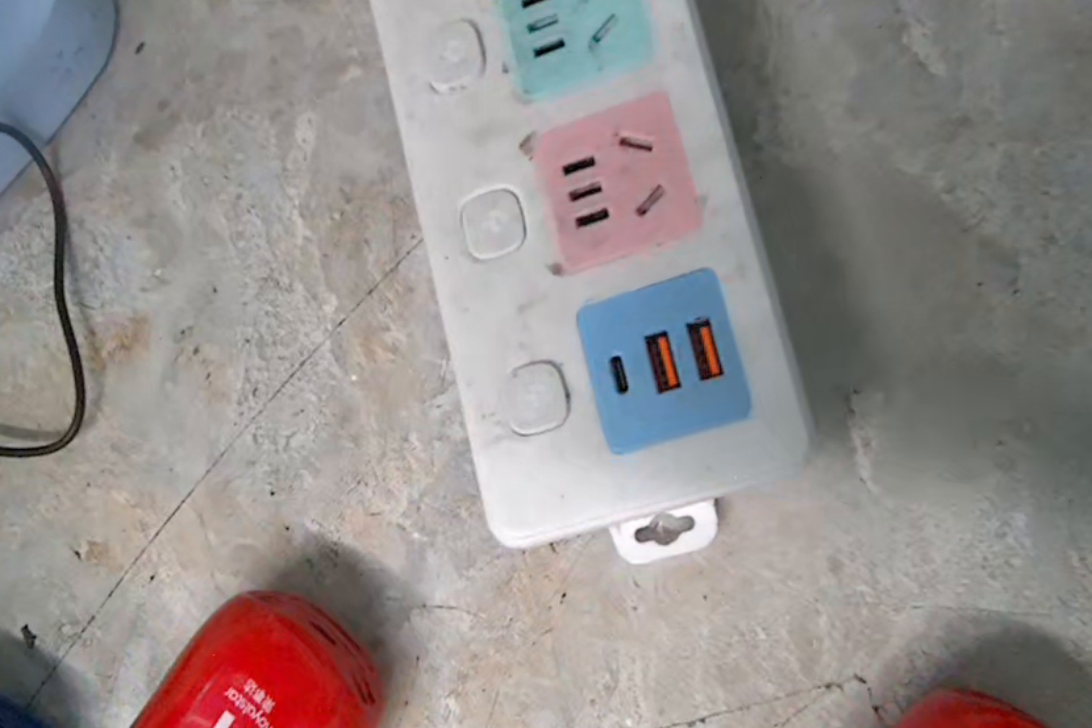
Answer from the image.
What's the range from the camera to the blue square socket block at pixel (670, 387) (cm)? Answer: 20.6
Any idea how wide the blue square socket block at pixel (670, 387) is (cm)? Answer: 3.4
